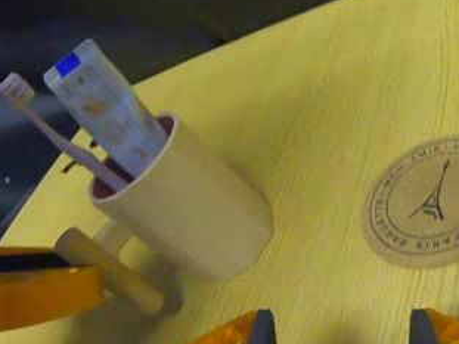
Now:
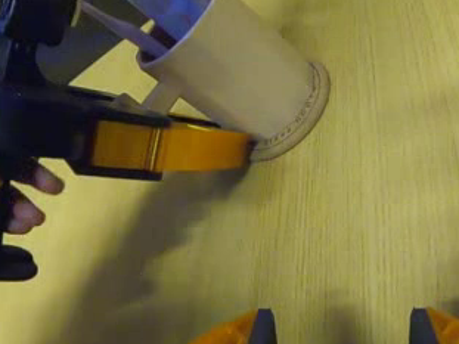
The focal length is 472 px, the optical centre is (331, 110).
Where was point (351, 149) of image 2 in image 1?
out of view
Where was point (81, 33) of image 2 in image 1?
[174, 29]
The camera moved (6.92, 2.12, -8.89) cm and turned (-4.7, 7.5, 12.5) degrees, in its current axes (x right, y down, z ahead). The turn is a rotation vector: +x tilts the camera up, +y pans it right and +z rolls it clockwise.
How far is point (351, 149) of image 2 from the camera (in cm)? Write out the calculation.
In image 1: out of view, so can't triangulate
Depth by eye: about 26.9 cm
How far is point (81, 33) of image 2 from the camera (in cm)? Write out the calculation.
In image 1: (174, 29)
Lens distortion: too large to triangulate
Depth by eye: about 64.4 cm
